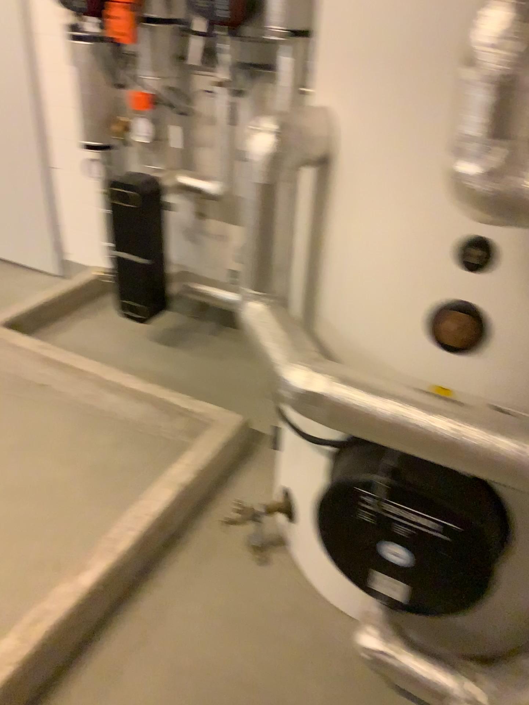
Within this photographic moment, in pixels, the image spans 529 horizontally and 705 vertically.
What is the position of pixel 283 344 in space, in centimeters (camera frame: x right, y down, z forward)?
(4, -2, 115)

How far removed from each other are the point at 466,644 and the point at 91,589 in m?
0.90

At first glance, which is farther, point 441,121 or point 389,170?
point 389,170

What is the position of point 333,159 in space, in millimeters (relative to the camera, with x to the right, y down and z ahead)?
(126, -352, 1070)

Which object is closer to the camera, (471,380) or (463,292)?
(463,292)

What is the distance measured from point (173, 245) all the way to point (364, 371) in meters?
1.79

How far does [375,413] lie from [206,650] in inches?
33.4

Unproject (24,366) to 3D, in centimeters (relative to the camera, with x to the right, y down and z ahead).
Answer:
(-95, 6, 234)

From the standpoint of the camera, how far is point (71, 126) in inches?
112

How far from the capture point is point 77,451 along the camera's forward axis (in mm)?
2065

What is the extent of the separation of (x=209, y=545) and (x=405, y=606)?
66 centimetres

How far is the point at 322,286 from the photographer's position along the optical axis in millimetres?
1191

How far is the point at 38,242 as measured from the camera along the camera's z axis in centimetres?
309

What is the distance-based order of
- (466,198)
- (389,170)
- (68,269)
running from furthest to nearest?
(68,269) > (389,170) > (466,198)

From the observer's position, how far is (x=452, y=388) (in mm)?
1154

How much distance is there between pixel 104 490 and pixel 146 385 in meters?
0.45

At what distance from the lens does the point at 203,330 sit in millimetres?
2881

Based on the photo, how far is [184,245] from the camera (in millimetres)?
2682

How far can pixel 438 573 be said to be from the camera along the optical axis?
126 cm

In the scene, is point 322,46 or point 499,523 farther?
point 499,523

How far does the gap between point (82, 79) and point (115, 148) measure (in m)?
0.38

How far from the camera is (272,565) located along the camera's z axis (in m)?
1.69

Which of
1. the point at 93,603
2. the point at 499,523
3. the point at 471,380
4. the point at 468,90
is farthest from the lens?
the point at 93,603
